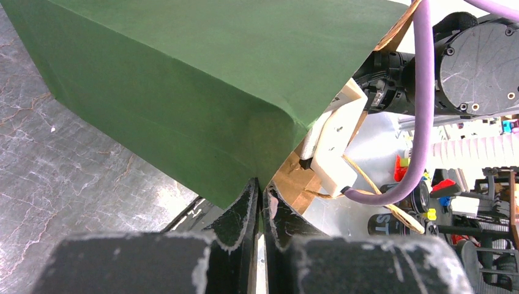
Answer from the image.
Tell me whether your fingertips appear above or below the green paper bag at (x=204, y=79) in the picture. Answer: below
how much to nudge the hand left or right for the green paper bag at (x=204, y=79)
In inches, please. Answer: 1.0 in left
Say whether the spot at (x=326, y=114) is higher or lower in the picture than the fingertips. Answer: higher
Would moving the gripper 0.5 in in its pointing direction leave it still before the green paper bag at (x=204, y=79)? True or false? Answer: true
